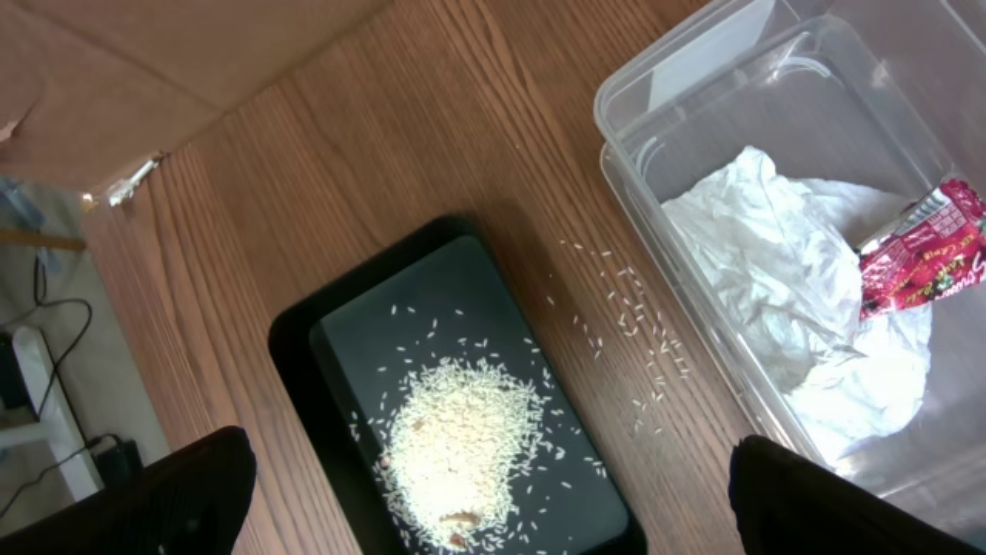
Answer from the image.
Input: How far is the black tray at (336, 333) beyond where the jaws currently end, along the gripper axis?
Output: Roughly 277 mm.
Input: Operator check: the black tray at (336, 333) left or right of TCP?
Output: I'd say left.
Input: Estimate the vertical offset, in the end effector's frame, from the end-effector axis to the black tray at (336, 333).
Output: It's 148 mm down.
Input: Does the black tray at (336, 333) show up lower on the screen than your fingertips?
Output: No.
